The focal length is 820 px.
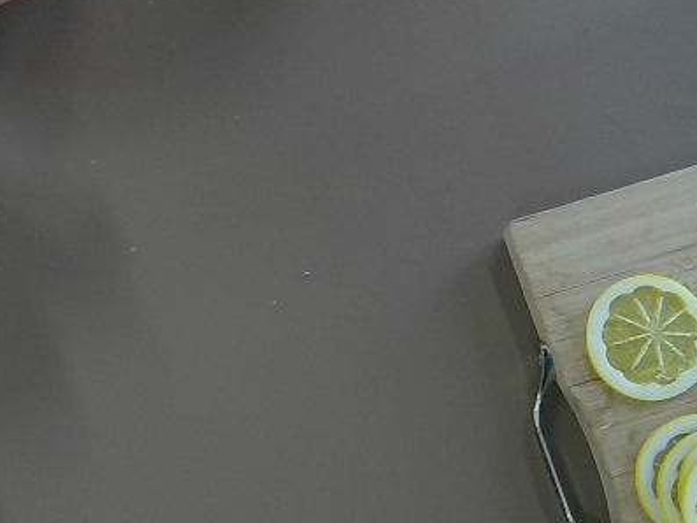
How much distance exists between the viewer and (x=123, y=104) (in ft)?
1.48

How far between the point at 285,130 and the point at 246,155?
2.5 cm

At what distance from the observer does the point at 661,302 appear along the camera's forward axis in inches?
15.33

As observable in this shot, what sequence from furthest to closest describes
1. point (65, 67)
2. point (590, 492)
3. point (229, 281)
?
1. point (65, 67)
2. point (229, 281)
3. point (590, 492)

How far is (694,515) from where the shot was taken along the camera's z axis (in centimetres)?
35.0

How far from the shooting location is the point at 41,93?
0.45 m

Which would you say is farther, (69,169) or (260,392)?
(69,169)

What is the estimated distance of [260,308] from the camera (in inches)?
16.37

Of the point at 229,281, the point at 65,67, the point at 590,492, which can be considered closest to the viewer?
the point at 590,492

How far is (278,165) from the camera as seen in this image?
436 mm

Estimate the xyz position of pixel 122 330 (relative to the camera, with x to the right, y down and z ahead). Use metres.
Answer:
(-0.116, 0.036, 0.416)

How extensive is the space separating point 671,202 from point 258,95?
0.719ft

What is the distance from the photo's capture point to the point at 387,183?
431mm

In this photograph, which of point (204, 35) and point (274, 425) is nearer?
point (274, 425)

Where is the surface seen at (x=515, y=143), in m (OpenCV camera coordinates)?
(0.087, -0.062, 0.434)

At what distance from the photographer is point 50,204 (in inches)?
17.16

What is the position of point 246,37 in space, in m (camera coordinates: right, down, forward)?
(-0.056, -0.123, 0.457)

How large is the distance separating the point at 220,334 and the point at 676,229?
9.10 inches

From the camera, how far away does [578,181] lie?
42.7cm

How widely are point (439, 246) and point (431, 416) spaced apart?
8.7 centimetres

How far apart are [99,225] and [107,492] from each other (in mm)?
139

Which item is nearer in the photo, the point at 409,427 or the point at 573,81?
the point at 409,427

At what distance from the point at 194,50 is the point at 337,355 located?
0.617ft
